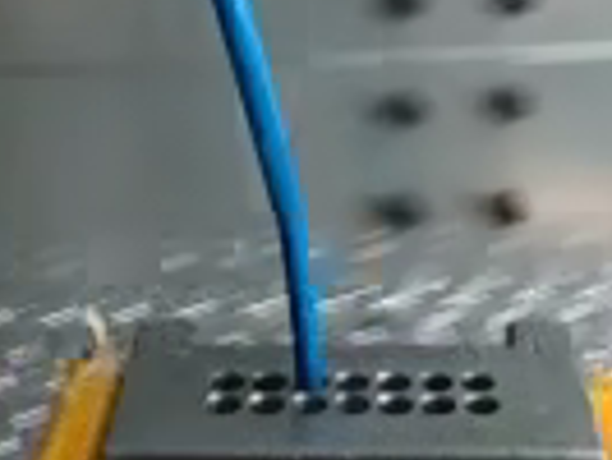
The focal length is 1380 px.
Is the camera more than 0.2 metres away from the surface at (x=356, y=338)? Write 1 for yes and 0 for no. 1
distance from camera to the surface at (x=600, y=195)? 0.400 metres.
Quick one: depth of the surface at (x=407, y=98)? 0.390 metres.
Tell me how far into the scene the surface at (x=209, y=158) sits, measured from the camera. 0.393 metres.
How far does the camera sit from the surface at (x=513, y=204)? 0.400 metres.
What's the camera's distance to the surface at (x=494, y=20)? 0.385 metres.
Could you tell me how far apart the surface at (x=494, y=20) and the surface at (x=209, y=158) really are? 0.089 metres.
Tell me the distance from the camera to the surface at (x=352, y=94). 0.389 metres.
